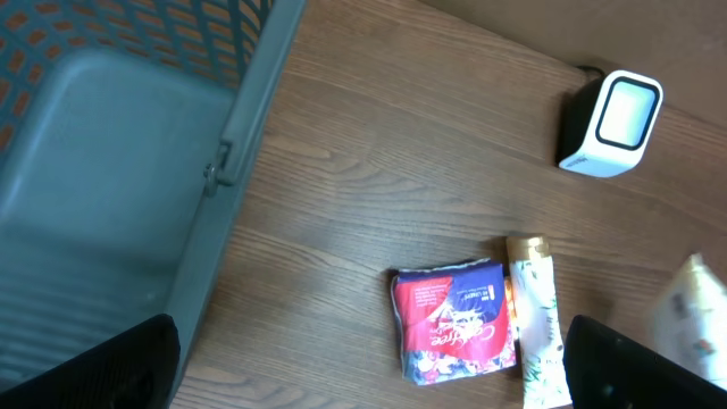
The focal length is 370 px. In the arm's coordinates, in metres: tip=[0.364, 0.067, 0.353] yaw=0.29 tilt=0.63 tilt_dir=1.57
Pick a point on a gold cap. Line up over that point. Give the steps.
Gold cap: pixel (528, 248)
Going straight down, the gripper lands at: (303, 276)
Gap right in the image ≈ 0.263 m
Gap up in the image ≈ 0.035 m
Image right, in the arm's axes = (cos(yaw), sin(yaw)) = (cos(0.29), sin(0.29)) = (0.958, 0.286)
Image up, in the arm's axes = (-sin(yaw), cos(yaw)) = (-0.286, 0.958)
Move = gap right · image right + gap up · image up = 0.263 · (0.958, 0.286) + 0.035 · (-0.286, 0.958) = (0.242, 0.109) m
Target = tip + move = (0.364, 0.067) + (0.242, 0.109) = (0.606, 0.176) m
Length of the move = √(0.242² + 0.109²) = 0.265 m
Lined up to begin with (within 0.02 m)? 0.265 ≥ 0.02, so no
